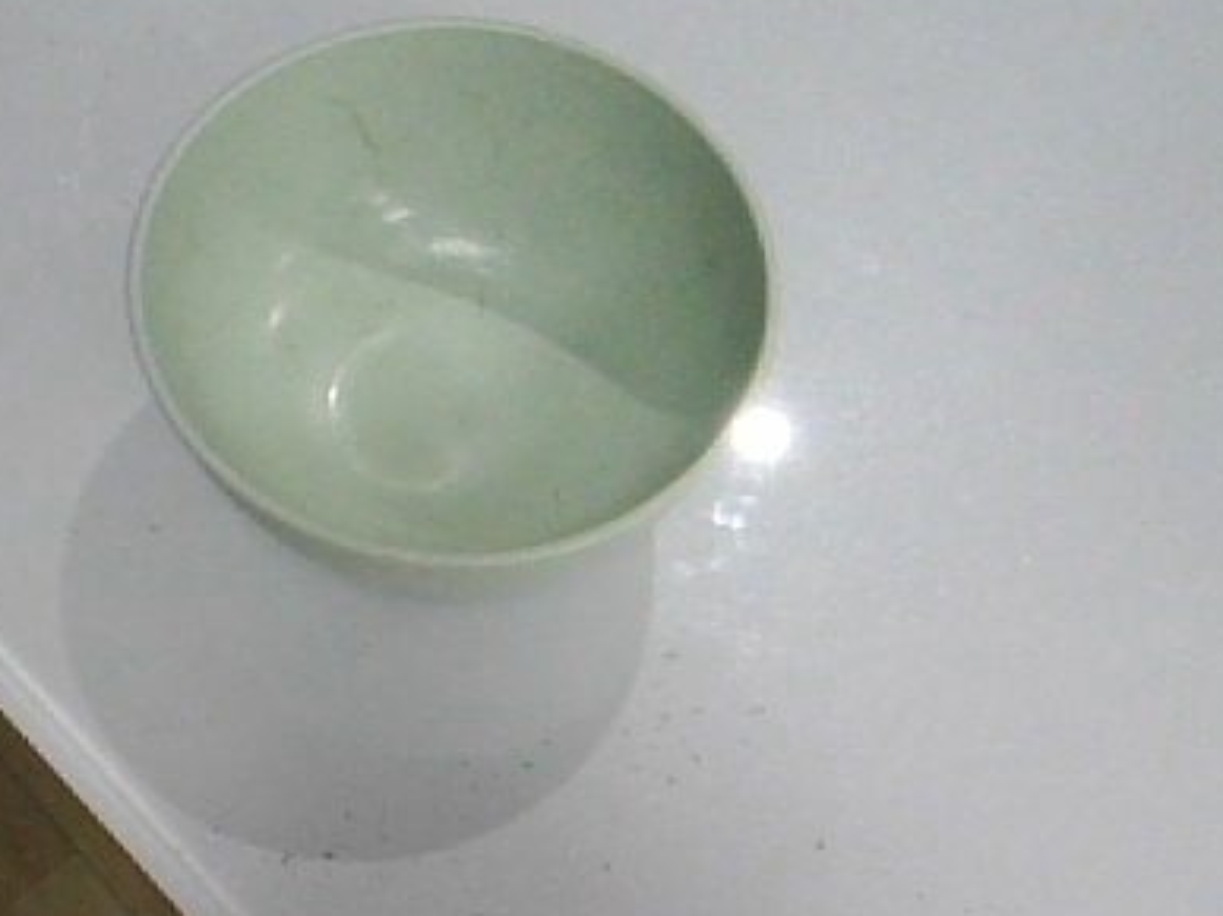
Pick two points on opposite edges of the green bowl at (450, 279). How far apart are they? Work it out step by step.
Actual size ≈ 12.8 cm
Edge pixels: (134, 296), (766, 296)
Size in the image = 766 - 134 = 632 px
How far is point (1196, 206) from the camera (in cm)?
40.9
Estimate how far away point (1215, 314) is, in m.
0.397
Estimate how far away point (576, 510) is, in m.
0.352
